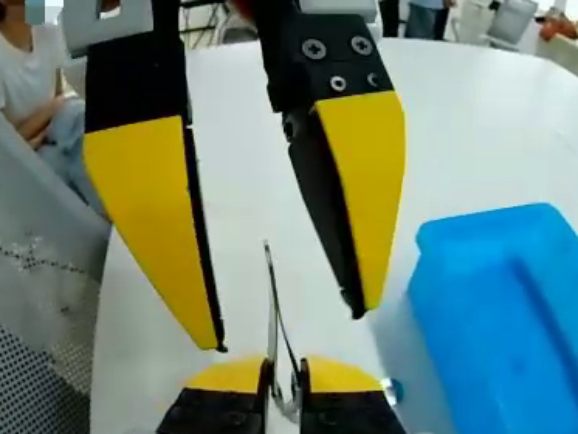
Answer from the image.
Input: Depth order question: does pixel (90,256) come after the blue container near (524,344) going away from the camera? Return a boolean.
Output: True
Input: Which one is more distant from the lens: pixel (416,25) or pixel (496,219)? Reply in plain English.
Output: Pixel (416,25) is more distant.
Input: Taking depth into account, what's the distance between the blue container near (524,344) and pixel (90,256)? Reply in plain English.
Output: Roughly 31 cm.
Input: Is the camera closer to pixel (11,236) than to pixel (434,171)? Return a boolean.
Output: True
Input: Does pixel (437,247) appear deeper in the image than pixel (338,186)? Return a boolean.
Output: True
